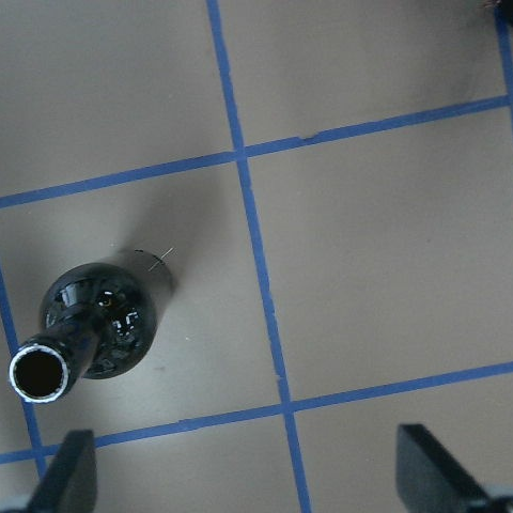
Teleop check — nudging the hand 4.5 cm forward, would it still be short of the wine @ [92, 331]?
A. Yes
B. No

A

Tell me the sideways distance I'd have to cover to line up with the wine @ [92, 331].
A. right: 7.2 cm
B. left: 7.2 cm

B

